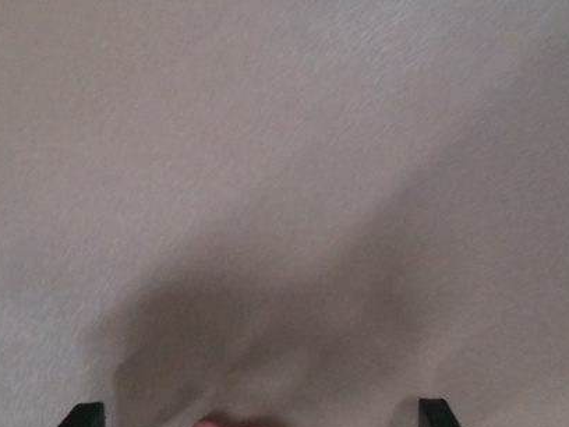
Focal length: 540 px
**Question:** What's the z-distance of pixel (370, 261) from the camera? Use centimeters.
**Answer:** About 15 centimeters.

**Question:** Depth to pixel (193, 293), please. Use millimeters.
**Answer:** About 151 millimeters.

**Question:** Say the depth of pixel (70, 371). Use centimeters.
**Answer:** About 16 centimeters.

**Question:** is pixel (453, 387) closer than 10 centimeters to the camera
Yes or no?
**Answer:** No.

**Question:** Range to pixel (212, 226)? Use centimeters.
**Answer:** About 15 centimeters.

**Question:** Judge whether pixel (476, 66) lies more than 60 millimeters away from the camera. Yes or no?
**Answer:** Yes.

